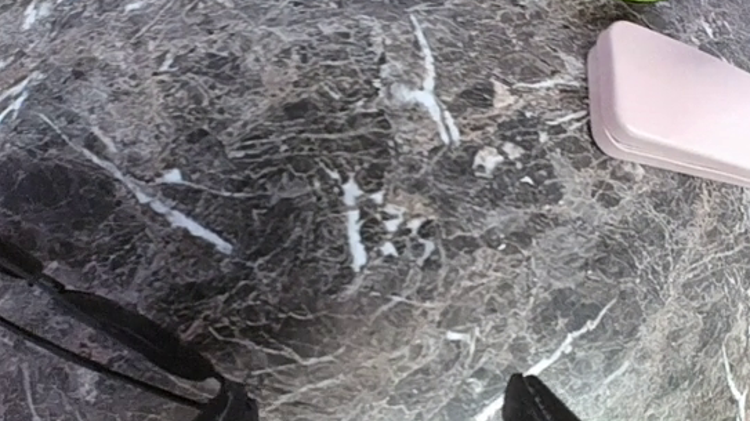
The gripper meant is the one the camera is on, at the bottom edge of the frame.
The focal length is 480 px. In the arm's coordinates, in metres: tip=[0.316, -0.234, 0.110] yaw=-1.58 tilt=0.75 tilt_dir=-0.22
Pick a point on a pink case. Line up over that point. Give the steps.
Pink case: pixel (674, 108)
Going straight down, the gripper lands at: (336, 355)
Offset right in the picture ≈ 0.172 m
Offset up in the picture ≈ 0.110 m
Picture right, in the arm's axes = (cos(yaw), sin(yaw)) = (cos(-1.58), sin(-1.58)) = (-0.009, -1.000)
Picture up, in the arm's axes = (-sin(yaw), cos(yaw)) = (1.000, -0.009)
Move = offset right * picture right + offset up * picture up = 0.172 * (-0.009, -1.000) + 0.110 * (1.000, -0.009) = (0.108, -0.173) m
Goal = tip + move = (0.316, -0.234) + (0.108, -0.173) = (0.424, -0.407) m
Distance to move = sqrt(0.108^2 + (-0.173)^2) = 0.204 m
Lined up to begin with (within 0.02 m)? 0.204 >= 0.02, so no
